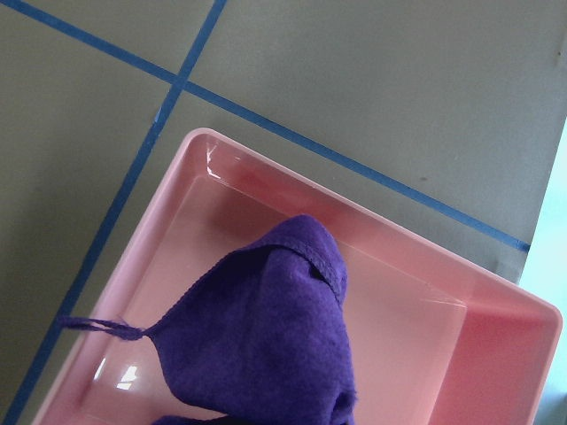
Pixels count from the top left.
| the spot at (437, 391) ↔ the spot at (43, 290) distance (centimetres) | 36.5 |
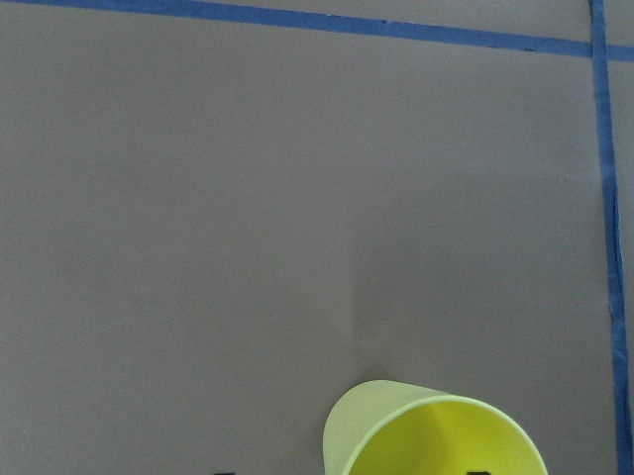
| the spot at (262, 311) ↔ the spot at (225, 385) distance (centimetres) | 4.0 |
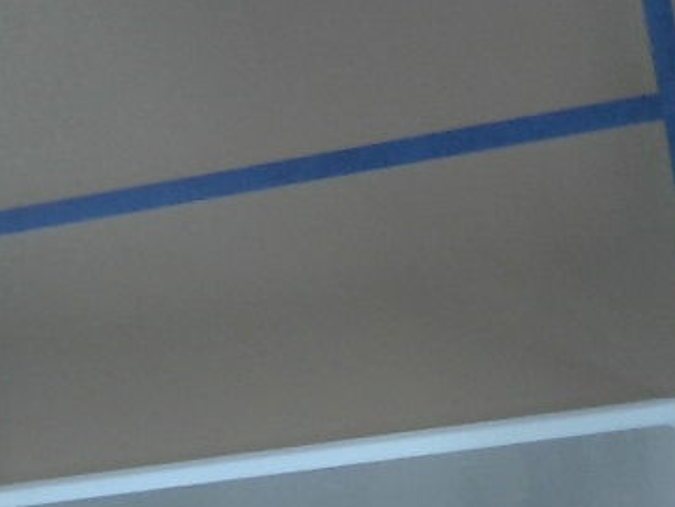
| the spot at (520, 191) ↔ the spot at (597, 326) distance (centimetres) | 5.2 |
